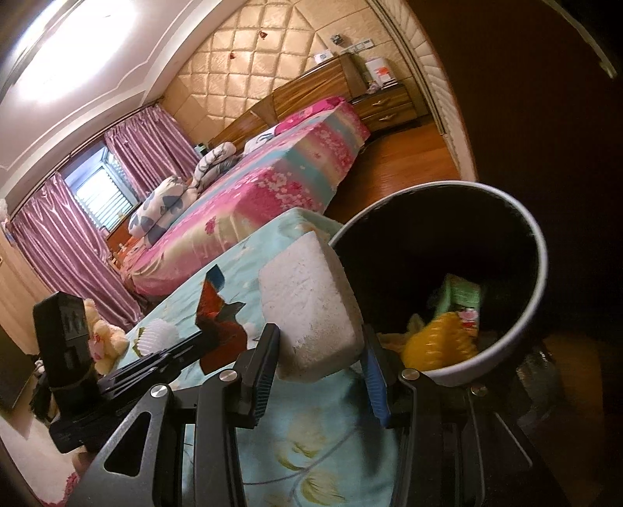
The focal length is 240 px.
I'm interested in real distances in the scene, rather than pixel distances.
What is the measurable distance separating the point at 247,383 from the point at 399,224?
0.203m

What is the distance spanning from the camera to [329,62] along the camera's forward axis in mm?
1501

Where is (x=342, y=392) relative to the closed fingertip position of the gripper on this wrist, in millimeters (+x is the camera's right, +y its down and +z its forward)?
(19, 48, 22)

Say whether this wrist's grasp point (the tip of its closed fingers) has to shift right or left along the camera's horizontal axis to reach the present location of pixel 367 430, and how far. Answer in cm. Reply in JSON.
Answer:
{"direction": "right", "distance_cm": 3.3}

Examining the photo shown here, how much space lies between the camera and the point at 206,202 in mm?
1078

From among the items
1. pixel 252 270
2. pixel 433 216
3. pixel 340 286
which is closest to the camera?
pixel 340 286

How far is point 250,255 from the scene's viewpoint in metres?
0.368

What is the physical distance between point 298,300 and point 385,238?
0.145m

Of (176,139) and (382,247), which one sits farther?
(176,139)

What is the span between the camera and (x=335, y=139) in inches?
50.44

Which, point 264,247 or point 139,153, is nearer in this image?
point 264,247

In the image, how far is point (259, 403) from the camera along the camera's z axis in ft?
0.227

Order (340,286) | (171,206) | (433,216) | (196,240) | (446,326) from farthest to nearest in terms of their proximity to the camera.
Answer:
1. (171,206)
2. (196,240)
3. (433,216)
4. (446,326)
5. (340,286)

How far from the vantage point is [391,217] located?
22.1 cm

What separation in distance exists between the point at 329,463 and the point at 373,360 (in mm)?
97

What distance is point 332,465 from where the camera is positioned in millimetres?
115

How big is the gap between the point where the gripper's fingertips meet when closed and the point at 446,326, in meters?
0.101

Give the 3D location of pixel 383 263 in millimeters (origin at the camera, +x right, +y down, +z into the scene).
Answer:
(71, -7, 238)

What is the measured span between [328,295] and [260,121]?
2561 millimetres

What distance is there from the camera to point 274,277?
13.4 centimetres

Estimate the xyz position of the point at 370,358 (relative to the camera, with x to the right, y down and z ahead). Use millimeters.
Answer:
(22, 34, 86)

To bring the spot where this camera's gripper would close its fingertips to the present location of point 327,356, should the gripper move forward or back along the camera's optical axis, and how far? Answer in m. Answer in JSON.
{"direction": "back", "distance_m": 0.033}

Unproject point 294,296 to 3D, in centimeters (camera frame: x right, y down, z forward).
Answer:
(-1.0, 1.3, 11.9)

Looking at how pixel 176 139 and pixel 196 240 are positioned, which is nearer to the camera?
pixel 196 240

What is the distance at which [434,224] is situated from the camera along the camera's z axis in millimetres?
210

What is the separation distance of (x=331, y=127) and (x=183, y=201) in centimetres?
112.6

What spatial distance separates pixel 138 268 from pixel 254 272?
1.459 meters
